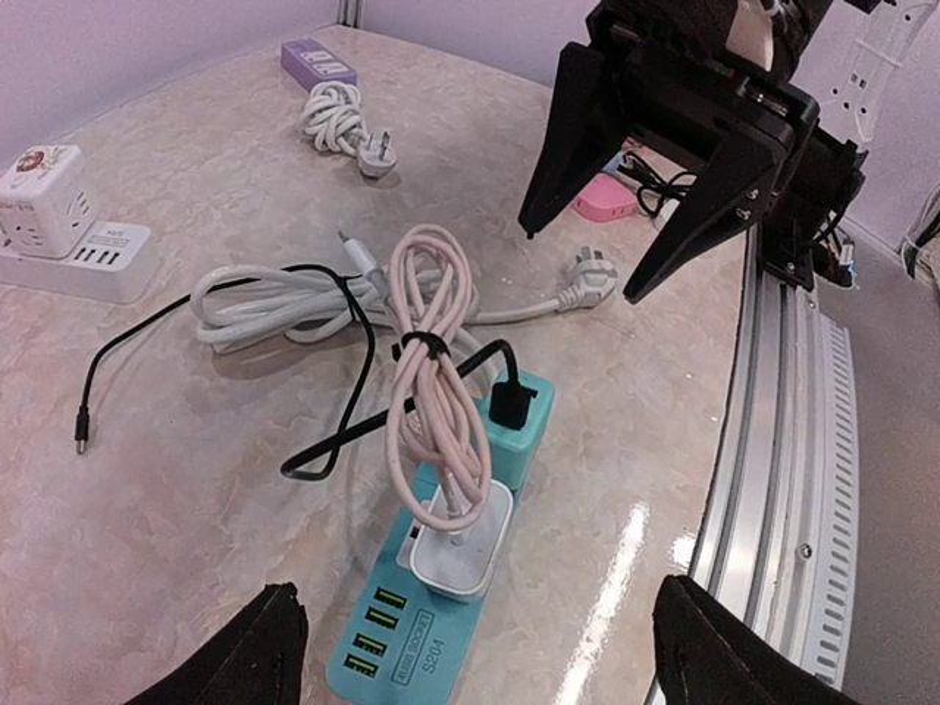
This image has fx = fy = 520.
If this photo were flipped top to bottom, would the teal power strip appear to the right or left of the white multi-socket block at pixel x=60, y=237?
Right

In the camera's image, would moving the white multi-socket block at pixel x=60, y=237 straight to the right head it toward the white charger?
Yes

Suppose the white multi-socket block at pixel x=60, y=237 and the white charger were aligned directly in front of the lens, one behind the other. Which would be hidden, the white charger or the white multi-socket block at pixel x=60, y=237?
The white multi-socket block

